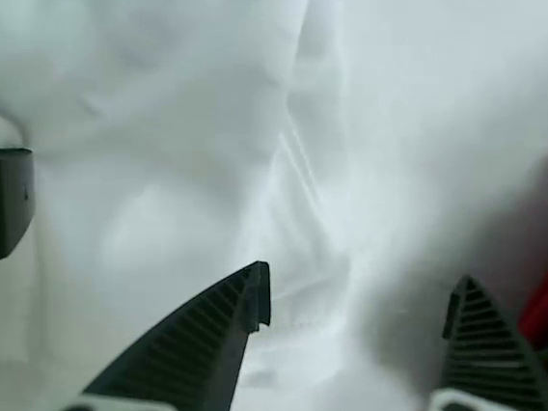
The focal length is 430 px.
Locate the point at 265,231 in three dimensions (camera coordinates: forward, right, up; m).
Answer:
(0.175, -0.003, -0.010)

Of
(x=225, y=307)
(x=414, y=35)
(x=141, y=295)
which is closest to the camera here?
(x=225, y=307)

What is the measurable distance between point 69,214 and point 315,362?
0.394 ft

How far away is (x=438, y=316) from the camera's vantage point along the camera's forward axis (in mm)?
181

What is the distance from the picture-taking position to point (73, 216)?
0.177 metres

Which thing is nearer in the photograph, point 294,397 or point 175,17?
point 175,17

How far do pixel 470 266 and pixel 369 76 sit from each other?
0.086 metres

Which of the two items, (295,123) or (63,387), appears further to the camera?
(63,387)

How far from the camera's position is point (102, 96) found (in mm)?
163

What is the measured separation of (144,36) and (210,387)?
122 millimetres

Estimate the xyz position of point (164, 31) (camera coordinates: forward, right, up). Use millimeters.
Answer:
(155, -38, 60)

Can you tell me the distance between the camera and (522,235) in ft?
0.550

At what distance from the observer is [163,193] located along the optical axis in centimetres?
17.2

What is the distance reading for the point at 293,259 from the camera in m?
0.178

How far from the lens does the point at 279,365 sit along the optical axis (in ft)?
0.635

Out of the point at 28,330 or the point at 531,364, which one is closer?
the point at 531,364

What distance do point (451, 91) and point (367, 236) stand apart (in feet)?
0.204

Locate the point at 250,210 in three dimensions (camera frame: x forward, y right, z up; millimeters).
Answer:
(172, -9, -2)

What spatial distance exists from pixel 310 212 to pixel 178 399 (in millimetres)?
100

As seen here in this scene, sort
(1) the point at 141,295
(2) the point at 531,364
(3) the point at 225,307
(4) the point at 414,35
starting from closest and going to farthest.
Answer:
1. (2) the point at 531,364
2. (3) the point at 225,307
3. (4) the point at 414,35
4. (1) the point at 141,295

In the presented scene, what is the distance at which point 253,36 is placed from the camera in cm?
15.3

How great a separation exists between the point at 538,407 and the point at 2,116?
187 mm

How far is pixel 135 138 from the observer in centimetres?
16.6
